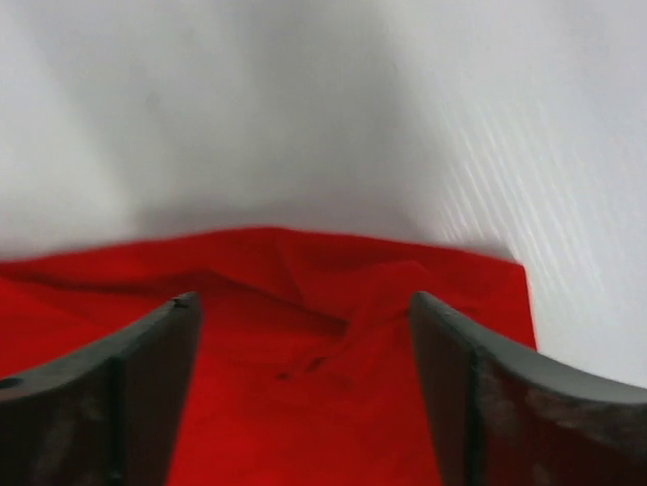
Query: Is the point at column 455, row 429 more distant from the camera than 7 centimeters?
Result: yes
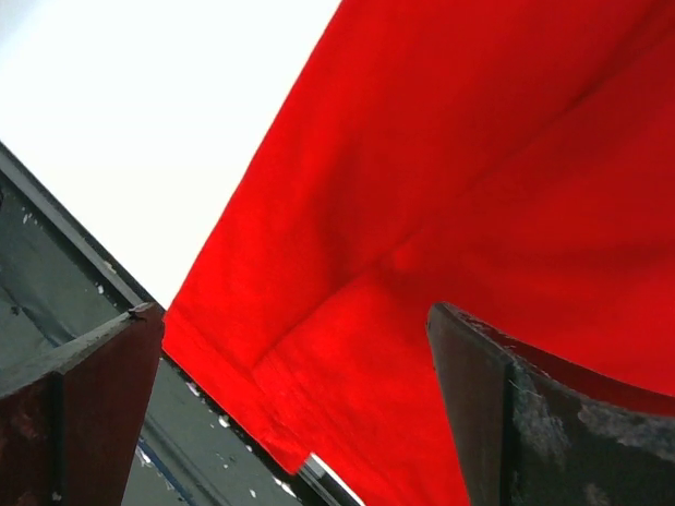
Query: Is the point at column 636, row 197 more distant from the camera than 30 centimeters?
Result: no
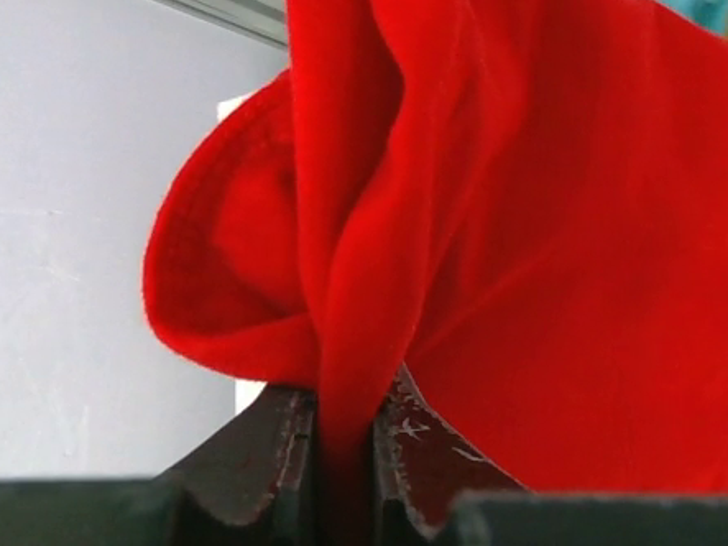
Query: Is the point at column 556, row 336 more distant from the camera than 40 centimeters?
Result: no
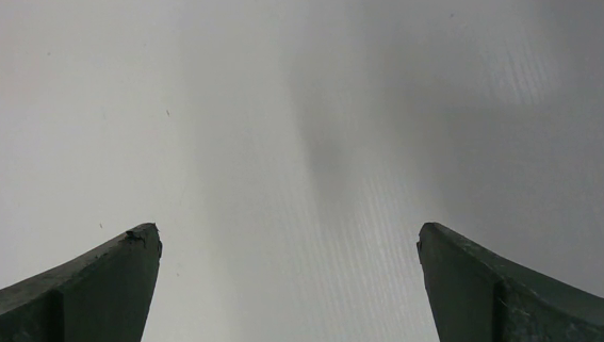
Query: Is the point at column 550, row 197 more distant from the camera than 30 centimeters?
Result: no
